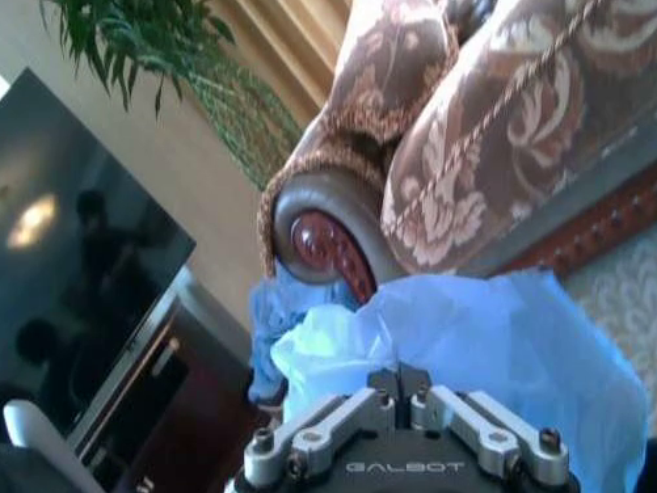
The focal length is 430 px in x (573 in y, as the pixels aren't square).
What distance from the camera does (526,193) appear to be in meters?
0.728

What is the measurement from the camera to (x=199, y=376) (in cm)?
223.1

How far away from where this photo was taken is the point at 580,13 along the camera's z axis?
23.31 inches

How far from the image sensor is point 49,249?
2038mm

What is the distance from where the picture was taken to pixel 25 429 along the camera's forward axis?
1620 millimetres

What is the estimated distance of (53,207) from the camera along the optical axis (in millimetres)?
2062

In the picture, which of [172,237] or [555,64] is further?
[172,237]

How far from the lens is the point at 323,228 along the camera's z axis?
1.040 m

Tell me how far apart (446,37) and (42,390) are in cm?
198.5

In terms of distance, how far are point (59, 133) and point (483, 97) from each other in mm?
2080

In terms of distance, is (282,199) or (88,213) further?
(88,213)

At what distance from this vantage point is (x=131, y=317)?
214.6cm

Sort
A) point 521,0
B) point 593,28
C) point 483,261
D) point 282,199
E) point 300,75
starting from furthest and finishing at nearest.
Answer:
1. point 300,75
2. point 282,199
3. point 483,261
4. point 521,0
5. point 593,28

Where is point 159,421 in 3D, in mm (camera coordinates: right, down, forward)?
(-805, 630, 2126)

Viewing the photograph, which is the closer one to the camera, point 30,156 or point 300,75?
point 30,156

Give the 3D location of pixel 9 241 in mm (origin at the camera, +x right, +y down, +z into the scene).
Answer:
(-1378, -15, 1977)

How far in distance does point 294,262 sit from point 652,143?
797 mm

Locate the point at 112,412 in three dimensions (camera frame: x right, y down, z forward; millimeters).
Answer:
(-985, 570, 2046)

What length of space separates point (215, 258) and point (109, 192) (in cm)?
61.7

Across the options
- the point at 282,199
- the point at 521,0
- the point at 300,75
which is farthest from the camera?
the point at 300,75

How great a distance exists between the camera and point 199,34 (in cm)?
197.7

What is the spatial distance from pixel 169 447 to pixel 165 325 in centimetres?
44.2

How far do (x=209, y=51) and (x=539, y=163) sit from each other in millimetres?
1677
